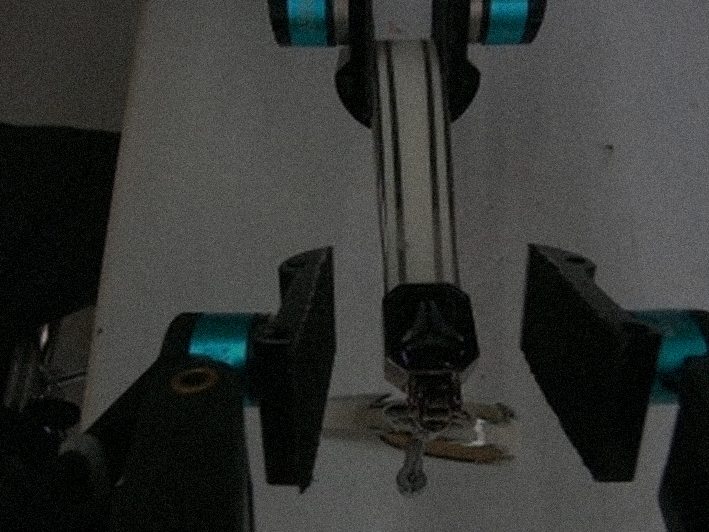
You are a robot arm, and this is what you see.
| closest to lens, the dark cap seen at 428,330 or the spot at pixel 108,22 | the dark cap seen at 428,330 |
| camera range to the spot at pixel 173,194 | 27 cm |
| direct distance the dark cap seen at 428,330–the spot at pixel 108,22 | 124 cm |
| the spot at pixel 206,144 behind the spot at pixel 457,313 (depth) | 19 cm |
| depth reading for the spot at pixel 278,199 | 27 cm |
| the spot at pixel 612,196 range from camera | 26 cm |
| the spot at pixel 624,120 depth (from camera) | 27 cm |
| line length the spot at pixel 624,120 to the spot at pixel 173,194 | 24 cm |
